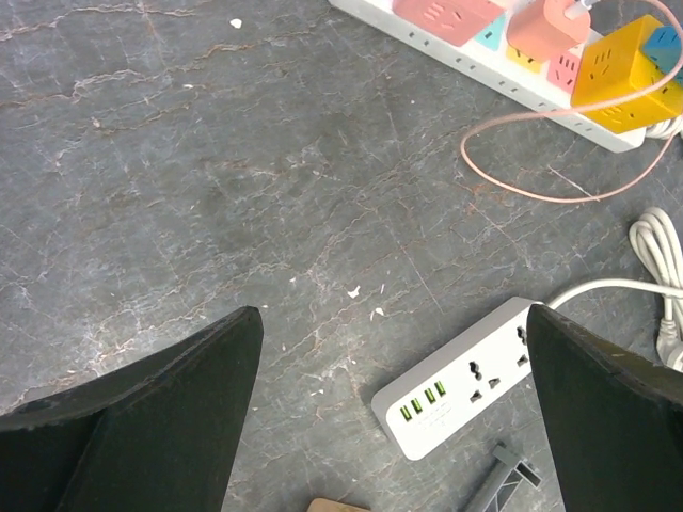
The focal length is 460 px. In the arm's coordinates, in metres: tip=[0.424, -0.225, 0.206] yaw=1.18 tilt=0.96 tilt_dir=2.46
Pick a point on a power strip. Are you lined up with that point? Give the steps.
Power strip: pixel (442, 394)
Going straight down, the gripper lands at: (291, 290)
Gap right in the image ≈ 0.106 m
Gap up in the image ≈ -0.078 m
Image right, in the arm's axes = (cos(yaw), sin(yaw)) = (cos(1.18), sin(1.18)) = (0.381, 0.925)
Image up, in the arm's axes = (-sin(yaw), cos(yaw)) = (-0.925, 0.381)
Move = gap right × image right + gap up × image up = 0.106 × (0.381, 0.925) + (-0.078) × (-0.925, 0.381) = (0.113, 0.068) m
Goal = tip + move = (0.424, -0.225) + (0.113, 0.068) = (0.537, -0.157) m
Length of the move = √(0.113² + 0.068²) = 0.132 m
Lined up (within 0.02 m)? 0.132 ≥ 0.02, so no
